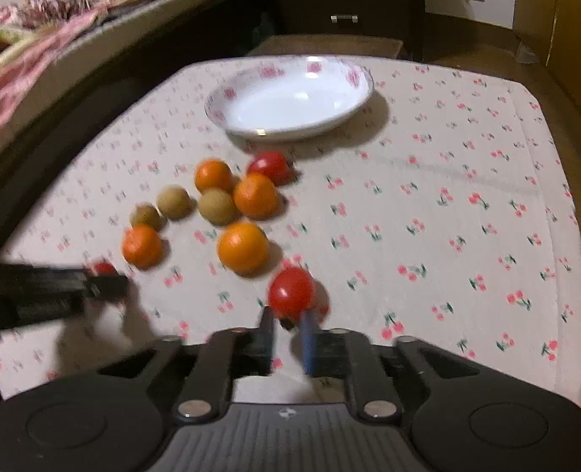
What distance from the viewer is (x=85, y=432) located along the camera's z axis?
40mm

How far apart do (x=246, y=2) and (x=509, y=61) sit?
1.077 metres

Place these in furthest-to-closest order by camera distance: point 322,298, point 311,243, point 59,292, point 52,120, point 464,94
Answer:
point 52,120, point 464,94, point 311,243, point 322,298, point 59,292

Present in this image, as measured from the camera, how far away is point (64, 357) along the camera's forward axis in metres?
0.200

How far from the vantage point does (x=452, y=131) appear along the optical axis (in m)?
0.285

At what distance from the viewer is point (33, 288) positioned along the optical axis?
0.123 m

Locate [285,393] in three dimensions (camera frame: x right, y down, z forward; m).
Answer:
(-0.003, 0.092, 0.170)

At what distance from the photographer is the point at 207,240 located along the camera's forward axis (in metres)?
0.251

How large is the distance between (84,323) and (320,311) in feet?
0.639

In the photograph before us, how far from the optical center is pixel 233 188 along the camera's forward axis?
28.2cm

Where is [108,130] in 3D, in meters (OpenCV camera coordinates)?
(-0.280, -0.165, 0.412)

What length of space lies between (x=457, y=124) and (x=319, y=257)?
8.60 inches

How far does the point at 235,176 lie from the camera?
293 millimetres

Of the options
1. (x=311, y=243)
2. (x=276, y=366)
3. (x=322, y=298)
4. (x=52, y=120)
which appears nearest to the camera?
(x=276, y=366)

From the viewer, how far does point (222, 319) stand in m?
0.206

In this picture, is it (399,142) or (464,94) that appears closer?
(399,142)

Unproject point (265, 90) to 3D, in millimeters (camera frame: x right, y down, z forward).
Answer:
(-31, -186, 375)

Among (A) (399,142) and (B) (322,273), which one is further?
(A) (399,142)

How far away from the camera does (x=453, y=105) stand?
312mm

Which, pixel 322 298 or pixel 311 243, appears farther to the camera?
pixel 311 243

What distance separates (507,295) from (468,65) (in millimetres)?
1153

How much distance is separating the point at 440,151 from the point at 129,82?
1.787 ft

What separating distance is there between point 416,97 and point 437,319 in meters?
0.273
